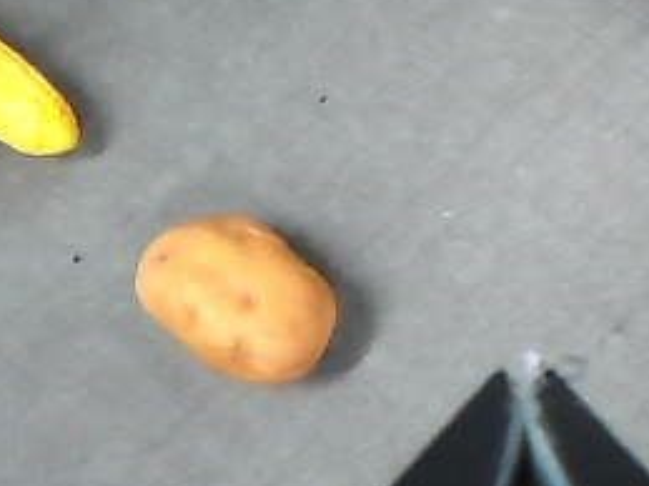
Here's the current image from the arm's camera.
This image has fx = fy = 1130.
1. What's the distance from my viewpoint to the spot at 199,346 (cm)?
50.4 cm
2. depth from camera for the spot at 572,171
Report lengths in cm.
55.3 cm
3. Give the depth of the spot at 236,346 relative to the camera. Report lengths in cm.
49.3 cm
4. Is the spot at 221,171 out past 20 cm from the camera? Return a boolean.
true
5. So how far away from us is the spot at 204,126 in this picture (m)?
0.589 m
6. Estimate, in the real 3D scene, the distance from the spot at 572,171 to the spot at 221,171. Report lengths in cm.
17.4 cm
